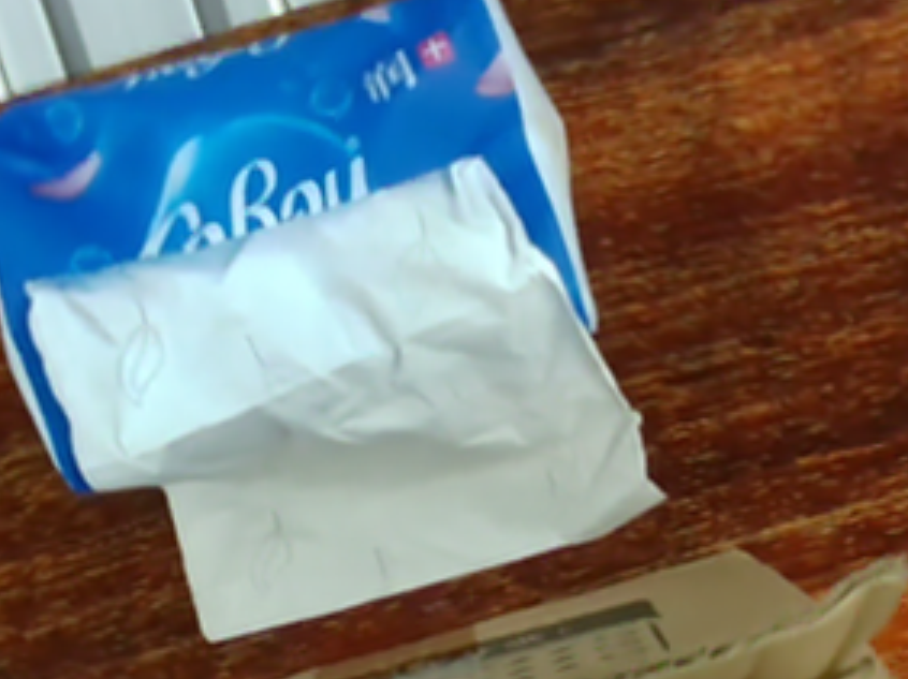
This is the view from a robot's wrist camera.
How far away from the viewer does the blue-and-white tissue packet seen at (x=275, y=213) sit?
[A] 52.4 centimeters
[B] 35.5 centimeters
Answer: [B]
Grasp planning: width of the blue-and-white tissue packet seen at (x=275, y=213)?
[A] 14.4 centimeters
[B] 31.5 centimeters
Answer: [A]
